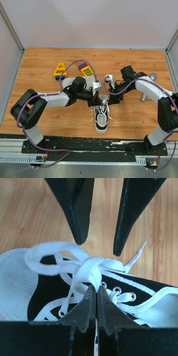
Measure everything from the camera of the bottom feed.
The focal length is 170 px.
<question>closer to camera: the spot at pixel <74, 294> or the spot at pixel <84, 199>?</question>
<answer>The spot at pixel <84, 199></answer>
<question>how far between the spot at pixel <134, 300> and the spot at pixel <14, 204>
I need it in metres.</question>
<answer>0.194 m</answer>
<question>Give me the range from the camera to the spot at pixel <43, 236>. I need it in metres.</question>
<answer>0.230 m</answer>
